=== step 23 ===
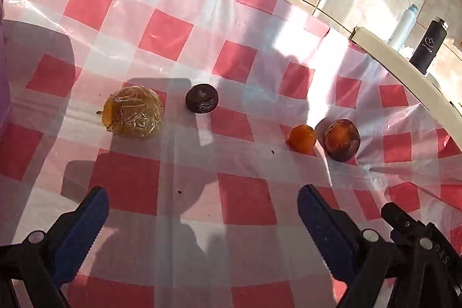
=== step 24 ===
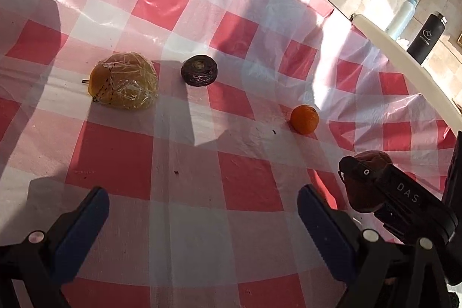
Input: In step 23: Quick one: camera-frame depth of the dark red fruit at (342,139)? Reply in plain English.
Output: The dark red fruit at (342,139) appears at a camera distance of 30.0 cm.
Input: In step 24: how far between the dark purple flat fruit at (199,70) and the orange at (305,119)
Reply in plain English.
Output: The direct distance between the dark purple flat fruit at (199,70) and the orange at (305,119) works out to 14.3 cm.
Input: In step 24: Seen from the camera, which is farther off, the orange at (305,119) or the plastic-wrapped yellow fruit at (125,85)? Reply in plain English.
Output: Between the orange at (305,119) and the plastic-wrapped yellow fruit at (125,85), the object deeper in the scene is the orange.
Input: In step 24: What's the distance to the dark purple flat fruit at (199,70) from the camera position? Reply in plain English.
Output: The camera's distance to the dark purple flat fruit at (199,70) comes out to 23.7 cm.
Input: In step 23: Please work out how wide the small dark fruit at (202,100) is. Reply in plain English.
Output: A grasp on the small dark fruit at (202,100) requires a jaw opening of about 3.9 cm.
